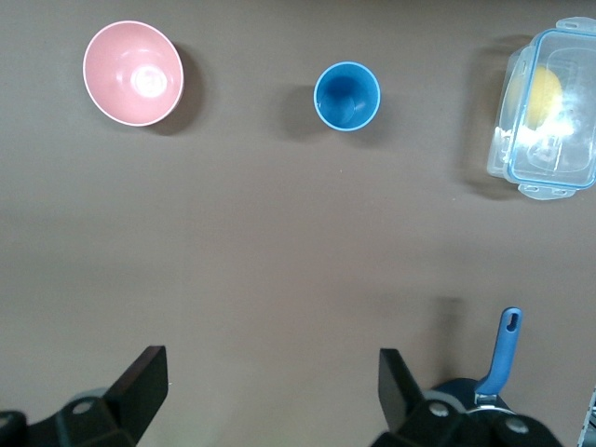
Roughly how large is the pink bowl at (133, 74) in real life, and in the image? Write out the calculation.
True span ~ 13.6 cm
Opposite edges: (98, 108), (167, 39)
Apparent span = sqrt((167 - 98)**2 + (108 - 39)**2) = 98 px
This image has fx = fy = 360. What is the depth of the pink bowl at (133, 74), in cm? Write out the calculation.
Depth = focal length * true span / apparent span = 360 * 13.6 / 98 = 50.0 cm
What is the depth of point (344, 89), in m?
0.529
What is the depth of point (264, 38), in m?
0.530
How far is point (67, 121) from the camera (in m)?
0.549
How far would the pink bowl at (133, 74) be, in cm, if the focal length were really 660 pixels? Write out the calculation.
Depth = focal length * true span / apparent span = 660 * 13.6 / 98 = 91.6 cm
